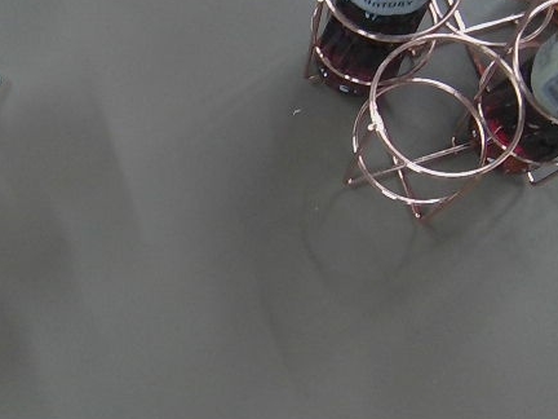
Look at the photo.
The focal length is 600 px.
Who's closer to the camera, the point at (x=499, y=114) or the point at (x=163, y=80)?
point at (x=499, y=114)
How distant is the point at (x=499, y=114) from the point at (x=525, y=123), in mm?
26
distance from the point at (x=227, y=251) to the point at (x=182, y=43), in mm?
173
Of the two, the point at (x=364, y=23) and the point at (x=227, y=251), which is closest to the camera?
point at (x=364, y=23)
Give me the range from the camera to the point at (x=297, y=396). (in mm)
416
Guess how far the point at (x=182, y=43) is from the lens. (in mm)
478
In three-dimensional space, how far apart are the point at (x=163, y=80) and the point at (x=297, y=396), in mm?
258
